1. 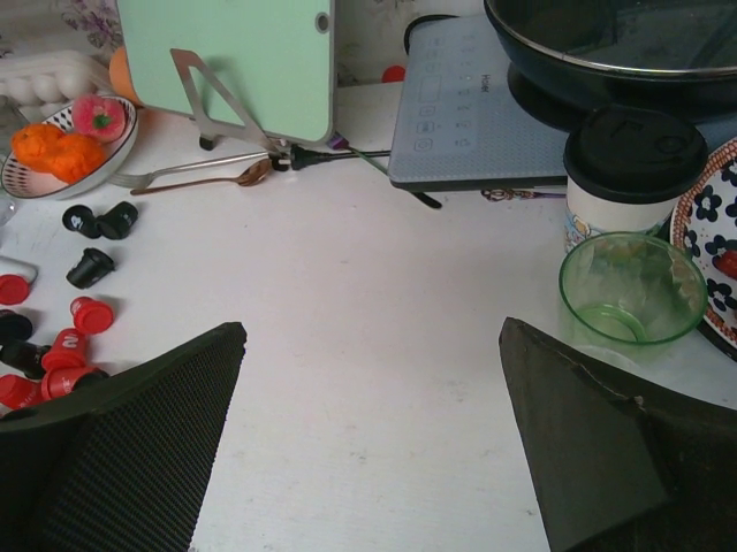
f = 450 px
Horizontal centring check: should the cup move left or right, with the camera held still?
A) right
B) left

B)

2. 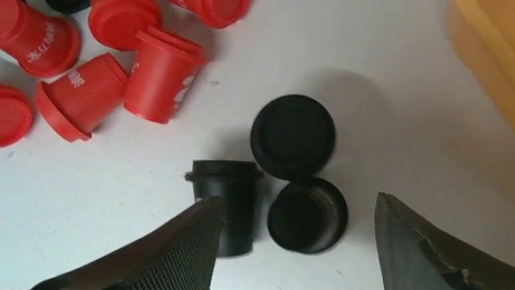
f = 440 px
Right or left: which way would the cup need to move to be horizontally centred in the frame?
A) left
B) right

B)

